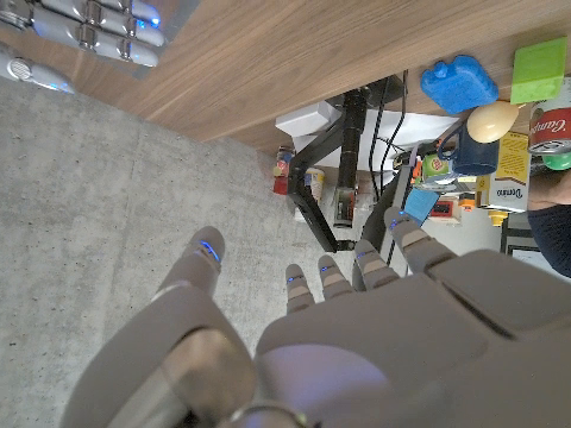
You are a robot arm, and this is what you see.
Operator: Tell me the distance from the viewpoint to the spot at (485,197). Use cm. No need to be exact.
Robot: 61
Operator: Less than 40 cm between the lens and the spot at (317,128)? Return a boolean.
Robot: False
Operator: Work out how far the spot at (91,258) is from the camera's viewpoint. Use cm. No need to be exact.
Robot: 67
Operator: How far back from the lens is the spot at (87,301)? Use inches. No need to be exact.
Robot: 26
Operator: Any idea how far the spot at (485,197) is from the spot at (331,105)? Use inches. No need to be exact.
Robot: 16
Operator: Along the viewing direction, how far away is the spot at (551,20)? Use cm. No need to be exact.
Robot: 35
